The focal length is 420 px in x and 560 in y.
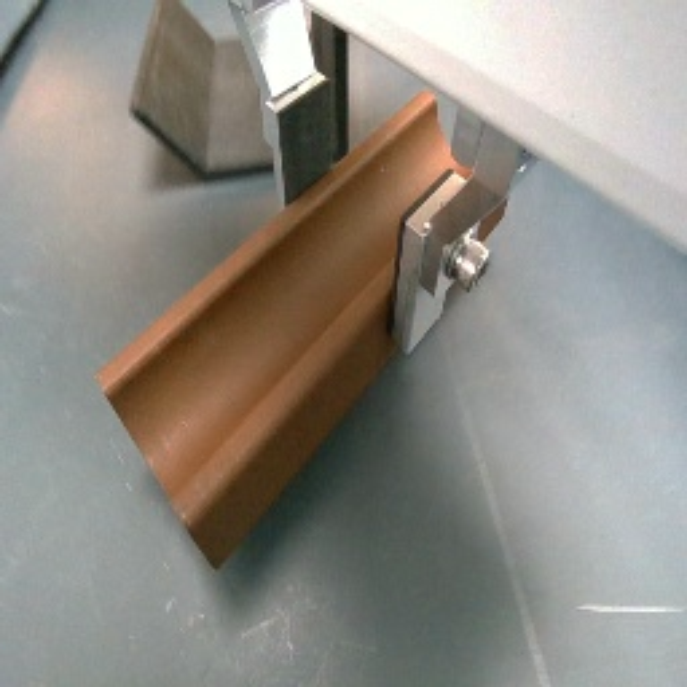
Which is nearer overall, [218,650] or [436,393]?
[218,650]

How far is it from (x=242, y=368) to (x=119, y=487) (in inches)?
2.60

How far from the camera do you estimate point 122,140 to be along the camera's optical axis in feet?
0.821

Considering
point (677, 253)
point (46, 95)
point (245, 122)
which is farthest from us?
point (46, 95)

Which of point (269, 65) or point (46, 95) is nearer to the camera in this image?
point (269, 65)

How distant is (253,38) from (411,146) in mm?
72

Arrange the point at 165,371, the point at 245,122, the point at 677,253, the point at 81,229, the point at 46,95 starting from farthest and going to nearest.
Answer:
the point at 46,95
the point at 245,122
the point at 81,229
the point at 677,253
the point at 165,371

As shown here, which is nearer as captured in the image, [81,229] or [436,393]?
[436,393]

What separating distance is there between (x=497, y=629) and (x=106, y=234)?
0.699 ft

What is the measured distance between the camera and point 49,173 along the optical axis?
0.778ft

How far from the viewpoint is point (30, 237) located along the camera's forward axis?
21.1cm

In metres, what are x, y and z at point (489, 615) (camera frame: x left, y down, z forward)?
(-0.046, 0.061, 0.123)

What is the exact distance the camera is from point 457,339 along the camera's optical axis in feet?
0.566

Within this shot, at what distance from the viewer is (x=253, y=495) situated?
0.367ft

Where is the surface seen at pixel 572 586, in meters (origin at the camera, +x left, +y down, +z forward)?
(-0.072, 0.056, 0.126)

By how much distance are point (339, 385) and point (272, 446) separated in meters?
0.026

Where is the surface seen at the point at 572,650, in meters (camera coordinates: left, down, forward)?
(-0.068, 0.066, 0.118)

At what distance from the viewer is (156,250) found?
20.3 cm

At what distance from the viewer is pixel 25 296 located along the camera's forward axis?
0.628ft

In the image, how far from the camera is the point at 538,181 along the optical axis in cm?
22.1

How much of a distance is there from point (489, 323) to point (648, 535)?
76 mm

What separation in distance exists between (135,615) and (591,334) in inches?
7.27

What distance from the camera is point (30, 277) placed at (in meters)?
0.197
